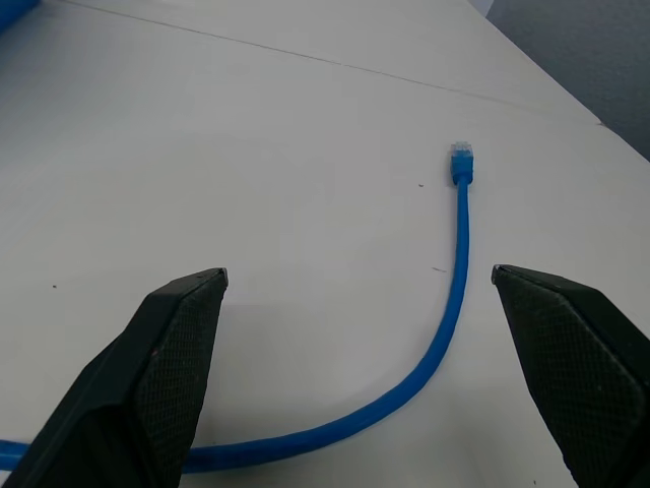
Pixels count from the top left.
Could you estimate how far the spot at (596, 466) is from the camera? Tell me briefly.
It's about 2.5in away.
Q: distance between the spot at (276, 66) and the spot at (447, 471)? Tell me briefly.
Somewhere around 9.1in.
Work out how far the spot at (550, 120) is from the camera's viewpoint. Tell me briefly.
It's 12.3in away.
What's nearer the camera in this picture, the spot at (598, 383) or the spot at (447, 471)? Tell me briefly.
Should be the spot at (598, 383).
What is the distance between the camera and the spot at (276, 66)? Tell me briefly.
Approximately 9.8in.
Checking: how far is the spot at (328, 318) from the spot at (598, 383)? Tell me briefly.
My estimate is 3.1in.
